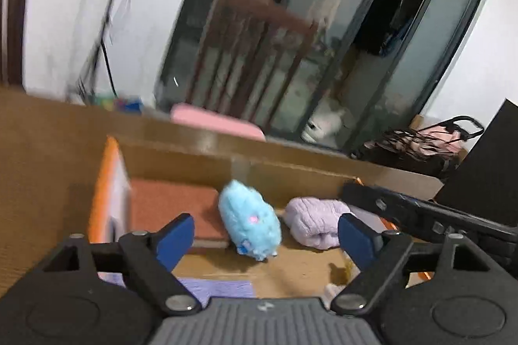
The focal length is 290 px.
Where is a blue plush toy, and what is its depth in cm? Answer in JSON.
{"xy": [252, 223], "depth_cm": 27.6}
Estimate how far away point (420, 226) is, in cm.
15.5
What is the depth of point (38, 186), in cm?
24.2
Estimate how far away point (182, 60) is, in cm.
177.4
